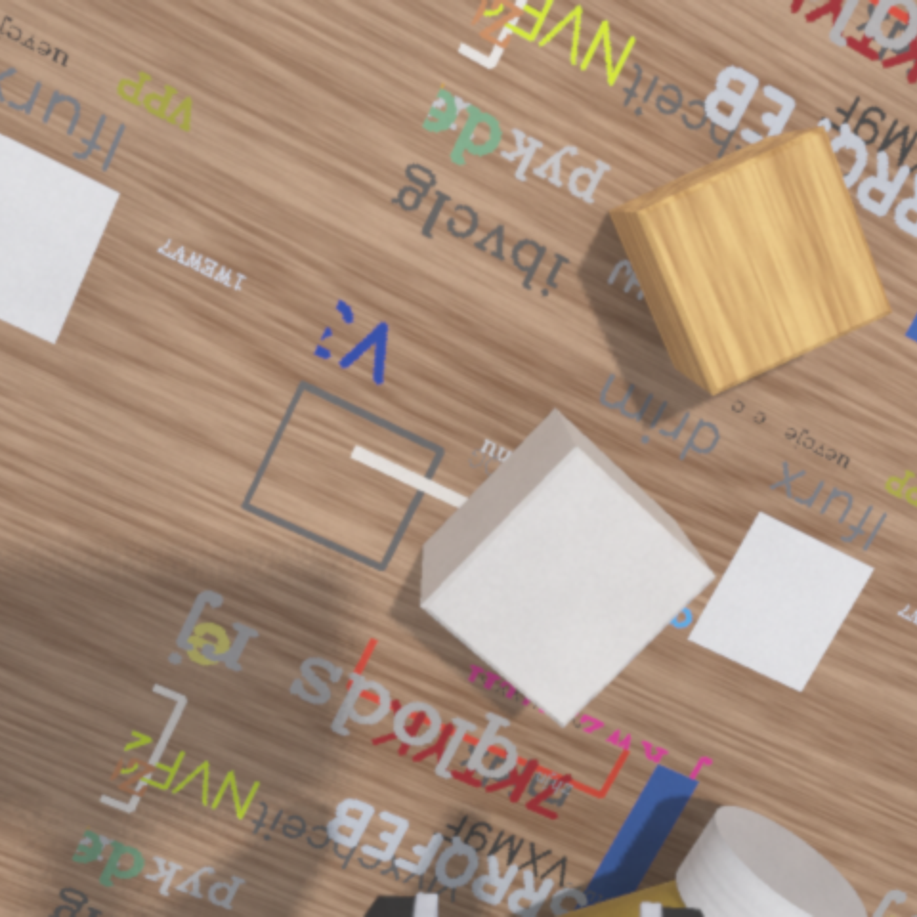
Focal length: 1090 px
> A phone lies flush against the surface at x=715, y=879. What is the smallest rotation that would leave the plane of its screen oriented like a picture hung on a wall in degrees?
Around 23 degrees.
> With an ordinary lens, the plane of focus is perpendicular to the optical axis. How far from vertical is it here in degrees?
Around 77 degrees.
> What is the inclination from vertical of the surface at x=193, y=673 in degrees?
Around 90 degrees.
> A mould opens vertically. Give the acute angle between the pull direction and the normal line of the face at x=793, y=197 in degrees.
Around 0 degrees.
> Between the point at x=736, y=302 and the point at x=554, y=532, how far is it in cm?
Around 4.5 cm.
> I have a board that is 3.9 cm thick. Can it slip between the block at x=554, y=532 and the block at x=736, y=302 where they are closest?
No.
